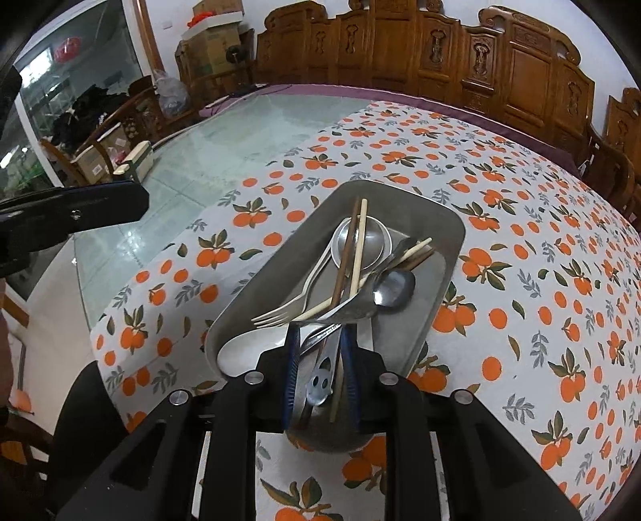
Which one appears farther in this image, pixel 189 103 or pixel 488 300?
pixel 189 103

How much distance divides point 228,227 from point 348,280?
0.174 m

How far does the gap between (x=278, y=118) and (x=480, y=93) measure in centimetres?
95.7

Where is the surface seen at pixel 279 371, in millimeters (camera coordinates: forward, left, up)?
(82, 14, -36)

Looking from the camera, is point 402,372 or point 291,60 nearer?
point 402,372

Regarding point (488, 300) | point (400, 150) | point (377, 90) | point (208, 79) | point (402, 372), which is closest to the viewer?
point (402, 372)

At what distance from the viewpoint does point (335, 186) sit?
1.027ft

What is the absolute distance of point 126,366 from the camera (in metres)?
0.190

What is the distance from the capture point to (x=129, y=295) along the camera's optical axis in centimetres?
24.6

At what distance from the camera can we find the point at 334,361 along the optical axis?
162mm

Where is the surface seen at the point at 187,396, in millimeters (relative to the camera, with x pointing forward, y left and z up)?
(64, 42, -41)

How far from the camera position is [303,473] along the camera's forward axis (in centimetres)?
13.2

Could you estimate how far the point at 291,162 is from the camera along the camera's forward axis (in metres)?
0.364

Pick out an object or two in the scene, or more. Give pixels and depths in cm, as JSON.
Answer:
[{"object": "metal tray", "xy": [256, 289], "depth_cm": 17.9}]

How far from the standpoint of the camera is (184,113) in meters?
1.289

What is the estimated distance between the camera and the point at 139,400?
16.9 cm

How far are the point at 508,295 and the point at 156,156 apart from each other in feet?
2.717

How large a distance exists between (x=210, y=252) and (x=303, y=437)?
0.719 feet
